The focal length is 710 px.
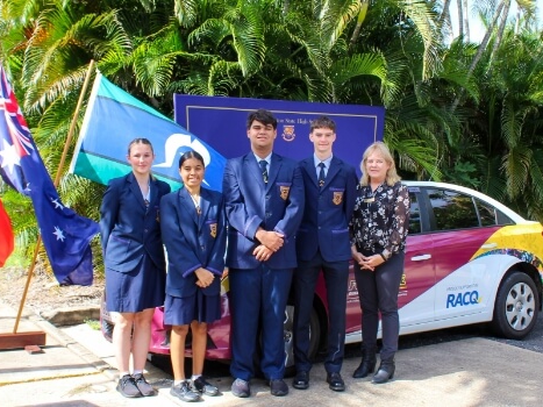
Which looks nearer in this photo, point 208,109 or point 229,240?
point 229,240

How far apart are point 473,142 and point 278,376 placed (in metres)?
7.71

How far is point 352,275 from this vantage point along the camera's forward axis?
5.94 m

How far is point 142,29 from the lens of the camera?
8.82 meters

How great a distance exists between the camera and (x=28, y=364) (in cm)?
569

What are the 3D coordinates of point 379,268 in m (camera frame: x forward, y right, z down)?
(5.50, 0.83, 0.50)

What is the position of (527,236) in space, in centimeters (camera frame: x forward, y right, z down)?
(711, 253, 33)

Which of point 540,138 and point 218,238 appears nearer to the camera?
point 218,238

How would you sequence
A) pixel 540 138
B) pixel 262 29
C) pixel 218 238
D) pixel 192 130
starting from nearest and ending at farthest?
1. pixel 218 238
2. pixel 192 130
3. pixel 262 29
4. pixel 540 138

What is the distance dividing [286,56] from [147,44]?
1782 millimetres

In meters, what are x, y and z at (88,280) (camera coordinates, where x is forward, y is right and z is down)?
(5.62, -1.46, 0.62)

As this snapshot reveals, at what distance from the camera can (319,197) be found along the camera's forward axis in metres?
5.27

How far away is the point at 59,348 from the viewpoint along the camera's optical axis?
6246 mm

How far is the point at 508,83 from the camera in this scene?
11.2 meters

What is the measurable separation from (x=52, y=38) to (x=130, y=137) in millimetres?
3165

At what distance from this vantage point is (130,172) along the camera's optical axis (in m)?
5.17

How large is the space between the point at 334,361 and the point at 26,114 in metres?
5.28

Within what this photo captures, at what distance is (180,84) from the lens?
323 inches

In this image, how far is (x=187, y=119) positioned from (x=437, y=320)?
288 cm

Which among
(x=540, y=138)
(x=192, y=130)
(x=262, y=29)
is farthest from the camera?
(x=540, y=138)

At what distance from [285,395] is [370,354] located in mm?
889

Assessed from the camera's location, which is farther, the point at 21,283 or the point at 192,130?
the point at 21,283

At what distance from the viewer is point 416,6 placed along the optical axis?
8.57 m
